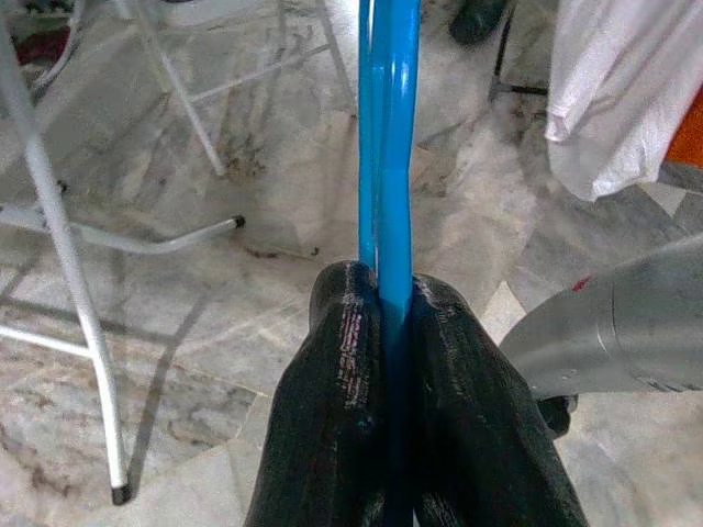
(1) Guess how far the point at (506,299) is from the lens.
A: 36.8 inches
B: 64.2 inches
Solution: A
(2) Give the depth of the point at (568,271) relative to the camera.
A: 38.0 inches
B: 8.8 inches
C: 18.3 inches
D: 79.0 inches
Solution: A
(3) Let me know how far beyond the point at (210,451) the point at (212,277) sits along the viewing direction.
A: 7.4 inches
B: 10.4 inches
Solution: A
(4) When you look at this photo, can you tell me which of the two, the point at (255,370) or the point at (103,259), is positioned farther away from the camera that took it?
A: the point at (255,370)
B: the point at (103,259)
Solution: B
